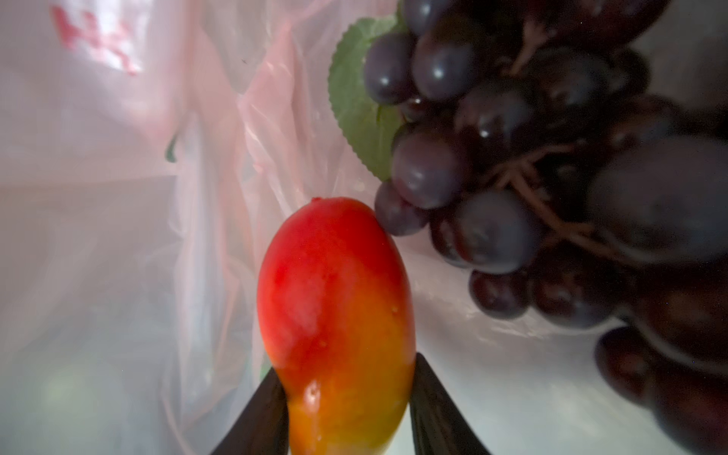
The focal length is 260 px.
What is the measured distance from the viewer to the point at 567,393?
0.326 feet

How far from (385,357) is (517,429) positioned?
0.306 ft

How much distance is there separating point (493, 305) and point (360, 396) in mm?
45

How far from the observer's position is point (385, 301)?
0.077 meters

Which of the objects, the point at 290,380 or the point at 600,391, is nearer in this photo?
the point at 290,380

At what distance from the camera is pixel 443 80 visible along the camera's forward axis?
0.061m

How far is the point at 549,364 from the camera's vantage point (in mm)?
102

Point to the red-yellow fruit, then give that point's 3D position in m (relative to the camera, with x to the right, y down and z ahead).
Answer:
[334, 300], at (-0.006, 0.021, 0.074)

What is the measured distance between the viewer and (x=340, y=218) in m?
0.083

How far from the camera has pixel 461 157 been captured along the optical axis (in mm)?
62

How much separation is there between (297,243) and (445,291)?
83mm

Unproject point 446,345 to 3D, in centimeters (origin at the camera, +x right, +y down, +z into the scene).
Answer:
(4.7, 6.1, 13.3)

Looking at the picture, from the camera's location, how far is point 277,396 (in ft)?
0.238

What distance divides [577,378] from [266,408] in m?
0.112

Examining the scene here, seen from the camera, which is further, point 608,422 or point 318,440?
point 608,422

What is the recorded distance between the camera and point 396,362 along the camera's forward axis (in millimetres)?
75

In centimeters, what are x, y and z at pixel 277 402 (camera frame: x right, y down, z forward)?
(-2.2, 4.8, 7.1)
